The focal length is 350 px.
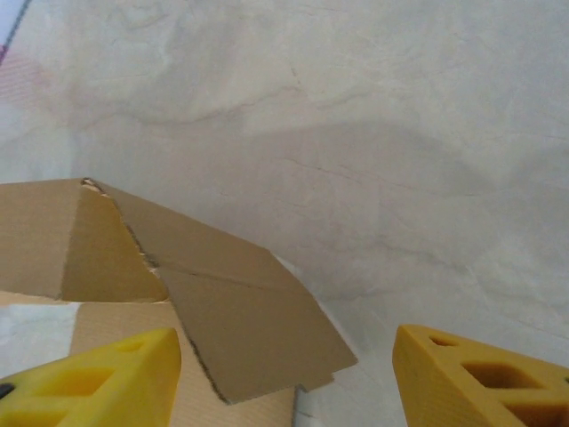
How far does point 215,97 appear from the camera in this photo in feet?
1.050

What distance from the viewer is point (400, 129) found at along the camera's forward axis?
0.237 meters

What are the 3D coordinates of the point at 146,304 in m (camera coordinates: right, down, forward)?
(-0.119, 0.080, 0.308)

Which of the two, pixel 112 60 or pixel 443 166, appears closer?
pixel 443 166

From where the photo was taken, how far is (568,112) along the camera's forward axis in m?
0.196

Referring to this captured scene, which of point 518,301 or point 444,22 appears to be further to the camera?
point 444,22

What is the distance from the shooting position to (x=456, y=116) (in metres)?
0.222

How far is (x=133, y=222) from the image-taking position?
0.419 ft

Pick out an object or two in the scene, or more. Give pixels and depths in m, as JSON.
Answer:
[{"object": "box", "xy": [240, 329], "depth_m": 0.125}]

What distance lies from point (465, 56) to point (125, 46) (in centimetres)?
35.6

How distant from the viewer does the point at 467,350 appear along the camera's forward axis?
73 millimetres

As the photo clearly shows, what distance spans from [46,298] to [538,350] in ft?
0.768

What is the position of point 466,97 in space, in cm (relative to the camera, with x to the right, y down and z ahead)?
(11.9, -7.5, 22.2)

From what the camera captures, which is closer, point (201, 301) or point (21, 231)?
point (201, 301)

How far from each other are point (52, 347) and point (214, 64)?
1.079 ft

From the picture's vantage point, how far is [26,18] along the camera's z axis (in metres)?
0.530

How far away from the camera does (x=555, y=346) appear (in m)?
0.179
